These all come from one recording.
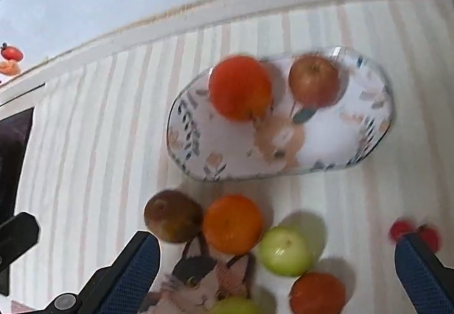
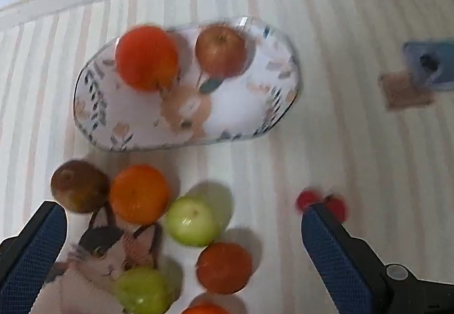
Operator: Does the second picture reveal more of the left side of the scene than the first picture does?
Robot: No
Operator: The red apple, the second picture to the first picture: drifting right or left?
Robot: Right
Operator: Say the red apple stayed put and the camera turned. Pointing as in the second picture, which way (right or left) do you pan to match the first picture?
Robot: Left
